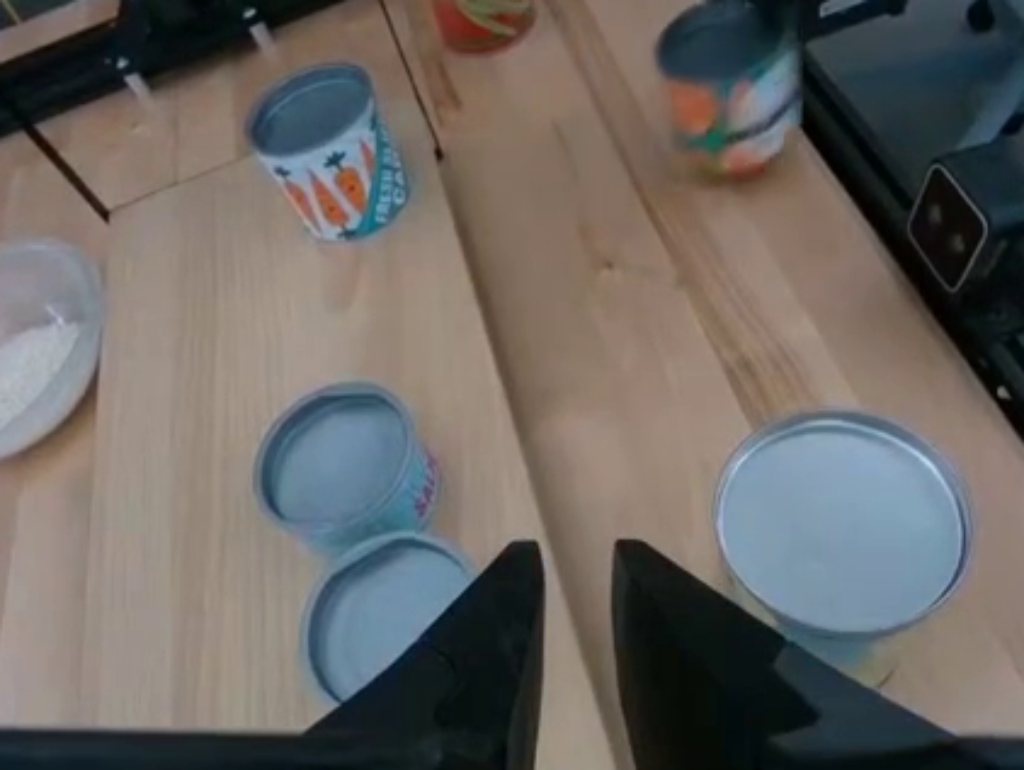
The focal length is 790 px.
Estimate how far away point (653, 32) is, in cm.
50.0
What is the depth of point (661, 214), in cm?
41.9
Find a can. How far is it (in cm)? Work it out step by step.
Location: (316, 132)
Endpoints: (293, 73), (363, 236)
Size in the image = √((363 - 293)² + (236 - 73)²) = 177 px
Real size ≈ 8.3 cm
Depth = focal length × real size / size in the image = 790 × 8.3 / 177 = 37.0 cm
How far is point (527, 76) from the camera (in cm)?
50.8
